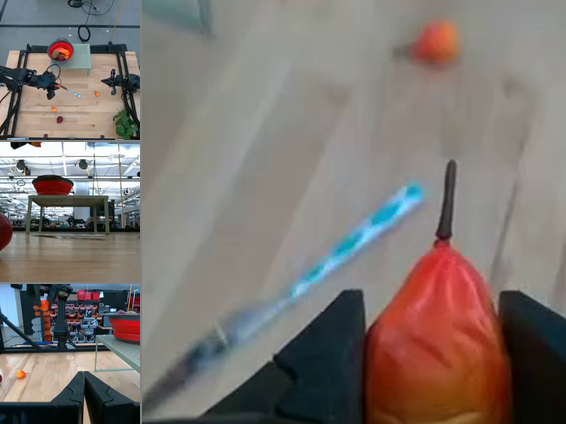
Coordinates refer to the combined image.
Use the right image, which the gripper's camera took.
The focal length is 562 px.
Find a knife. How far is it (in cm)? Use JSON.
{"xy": [293, 298], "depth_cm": 35.4}
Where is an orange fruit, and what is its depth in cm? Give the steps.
Location: (433, 42)
Opposite edges: (414, 42), (459, 42)
Apparent span = 459 - 414 = 45 px
Physical span ~ 3.6 cm
Distance from the camera = focal length * physical span / apparent span = 562 * 3.6 / 45 = 45.0 cm
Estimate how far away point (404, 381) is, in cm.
9.0
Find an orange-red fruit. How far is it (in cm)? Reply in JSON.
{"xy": [435, 355], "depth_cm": 9.1}
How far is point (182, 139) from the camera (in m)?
0.387
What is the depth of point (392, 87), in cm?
44.0
